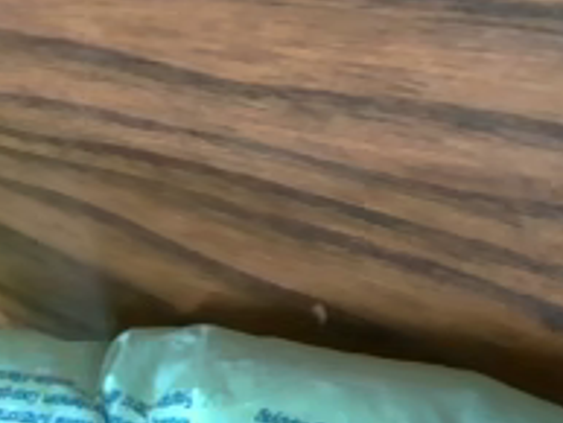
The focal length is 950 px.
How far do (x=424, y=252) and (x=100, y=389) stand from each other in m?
0.036

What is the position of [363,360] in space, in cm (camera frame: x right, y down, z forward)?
(0.8, 1.4, 8.7)

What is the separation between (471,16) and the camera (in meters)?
0.077

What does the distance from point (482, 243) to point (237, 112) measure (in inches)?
1.23

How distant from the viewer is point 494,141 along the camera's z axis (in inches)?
3.10

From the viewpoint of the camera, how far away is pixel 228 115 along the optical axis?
101 mm

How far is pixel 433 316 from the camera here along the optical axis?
3.55 inches

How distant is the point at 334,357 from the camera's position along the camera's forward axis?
8.8 cm

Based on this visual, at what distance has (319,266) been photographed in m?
0.099

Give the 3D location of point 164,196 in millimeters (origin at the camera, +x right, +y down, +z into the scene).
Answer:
(-13, -1, 114)

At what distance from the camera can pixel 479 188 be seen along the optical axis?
81mm

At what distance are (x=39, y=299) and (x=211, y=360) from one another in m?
0.063

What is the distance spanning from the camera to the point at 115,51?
0.112 meters

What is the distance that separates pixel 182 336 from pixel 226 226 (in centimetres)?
1.6

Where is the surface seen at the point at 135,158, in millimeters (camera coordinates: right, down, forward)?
(-17, -6, 116)

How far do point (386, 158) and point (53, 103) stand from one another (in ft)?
0.176

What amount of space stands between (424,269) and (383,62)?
0.064ft

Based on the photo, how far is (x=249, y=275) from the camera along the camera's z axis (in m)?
0.108
